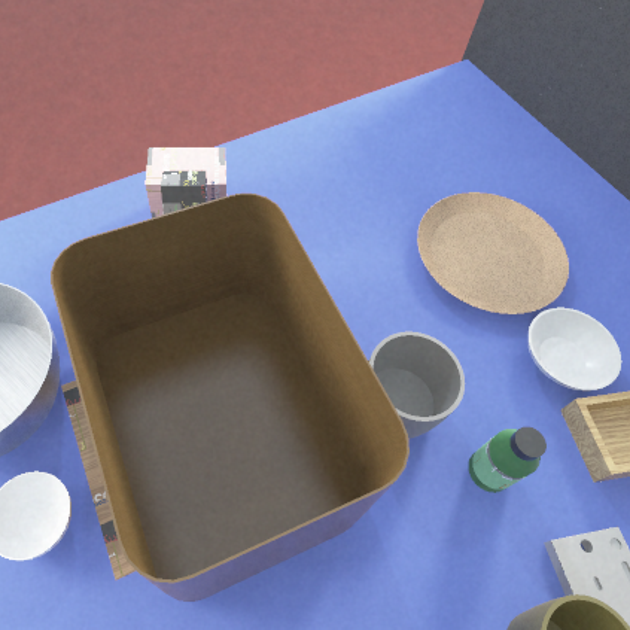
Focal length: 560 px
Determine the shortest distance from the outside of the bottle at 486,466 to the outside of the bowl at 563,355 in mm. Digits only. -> 107
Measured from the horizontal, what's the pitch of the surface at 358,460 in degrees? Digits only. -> 90
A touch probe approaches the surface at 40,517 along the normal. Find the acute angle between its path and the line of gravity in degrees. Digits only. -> 0
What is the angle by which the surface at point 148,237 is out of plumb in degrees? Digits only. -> 0
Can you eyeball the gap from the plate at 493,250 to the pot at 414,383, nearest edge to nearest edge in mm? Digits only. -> 115
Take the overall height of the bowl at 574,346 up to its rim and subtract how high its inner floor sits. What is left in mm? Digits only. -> 30
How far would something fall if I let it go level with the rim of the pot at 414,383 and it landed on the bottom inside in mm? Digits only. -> 77
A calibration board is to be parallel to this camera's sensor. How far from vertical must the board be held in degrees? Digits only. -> 60
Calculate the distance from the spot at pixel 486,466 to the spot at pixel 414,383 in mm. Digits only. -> 125
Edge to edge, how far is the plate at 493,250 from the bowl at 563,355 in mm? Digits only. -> 12
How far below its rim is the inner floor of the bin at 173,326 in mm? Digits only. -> 199
